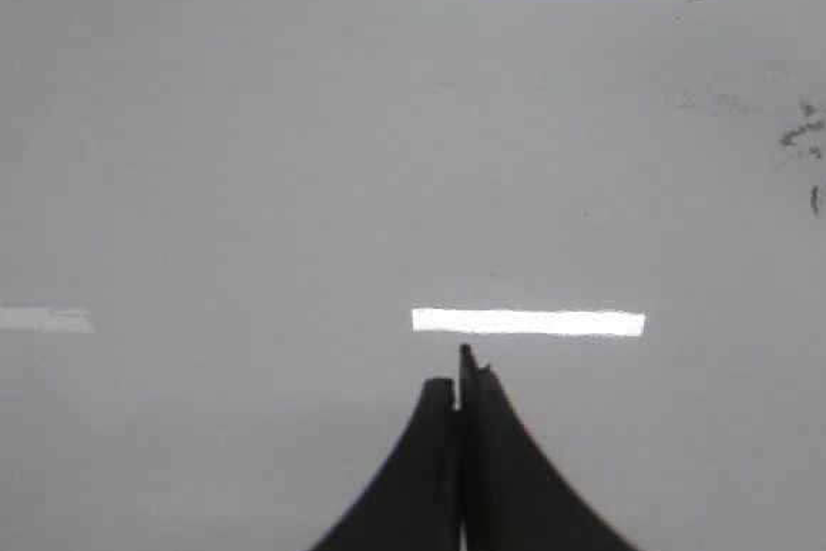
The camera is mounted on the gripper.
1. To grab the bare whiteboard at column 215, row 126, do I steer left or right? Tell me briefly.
Should be left.
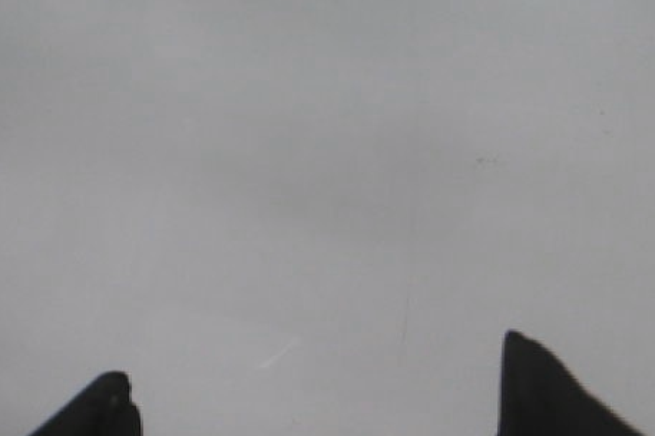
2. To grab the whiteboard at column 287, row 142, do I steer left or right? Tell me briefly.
Should be left.
